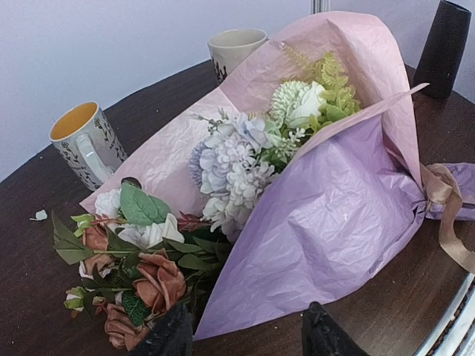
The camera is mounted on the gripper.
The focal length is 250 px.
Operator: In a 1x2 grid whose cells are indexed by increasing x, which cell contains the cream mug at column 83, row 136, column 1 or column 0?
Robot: column 0
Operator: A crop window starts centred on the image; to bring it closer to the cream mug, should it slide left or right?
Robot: left
